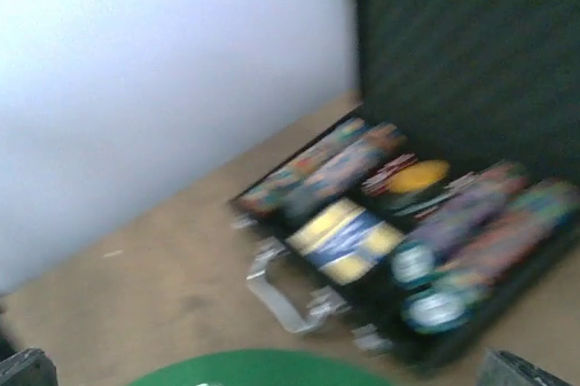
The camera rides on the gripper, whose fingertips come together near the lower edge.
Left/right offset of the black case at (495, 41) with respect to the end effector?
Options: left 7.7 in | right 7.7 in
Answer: right 7.7 in
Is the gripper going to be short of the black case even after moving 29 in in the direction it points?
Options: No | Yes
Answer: No
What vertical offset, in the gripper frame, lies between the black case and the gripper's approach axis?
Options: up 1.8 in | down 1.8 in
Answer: up 1.8 in
